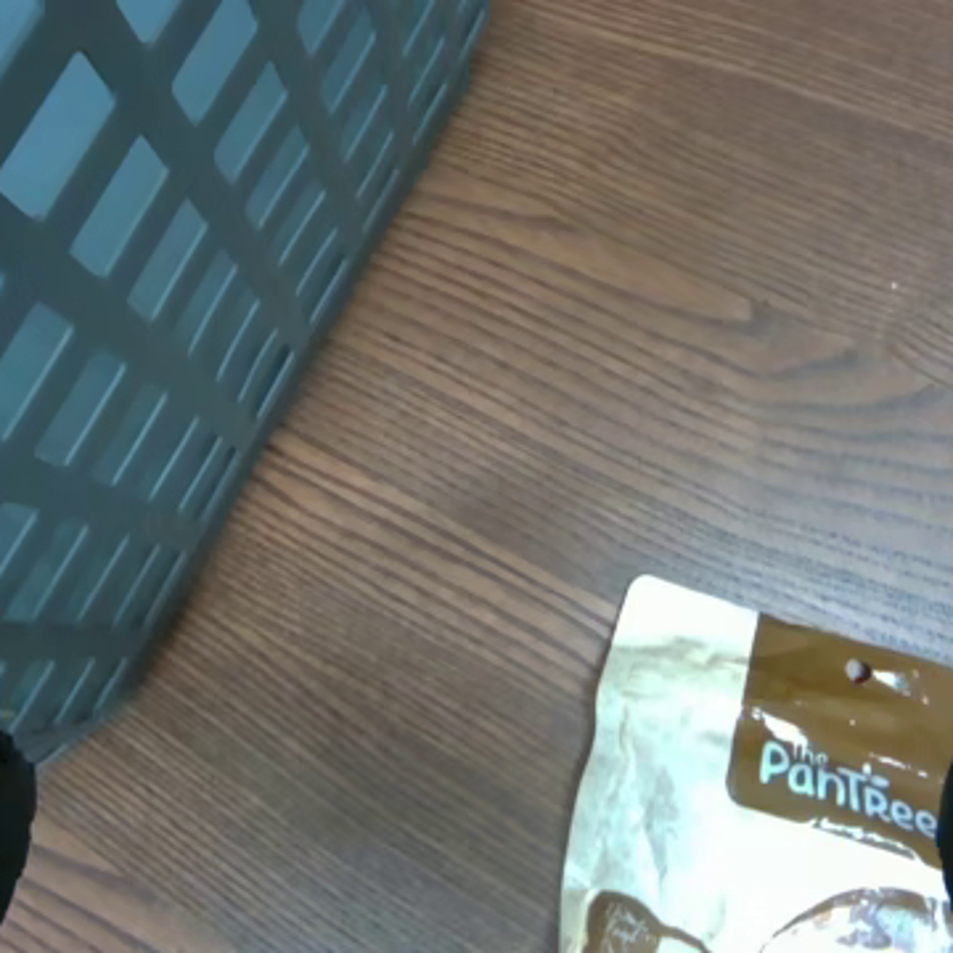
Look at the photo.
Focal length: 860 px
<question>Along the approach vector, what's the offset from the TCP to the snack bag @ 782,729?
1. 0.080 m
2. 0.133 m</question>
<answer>2.</answer>
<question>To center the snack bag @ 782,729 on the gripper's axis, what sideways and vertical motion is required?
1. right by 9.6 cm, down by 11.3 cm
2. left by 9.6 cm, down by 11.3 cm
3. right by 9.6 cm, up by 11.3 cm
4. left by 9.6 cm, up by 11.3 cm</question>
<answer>1.</answer>
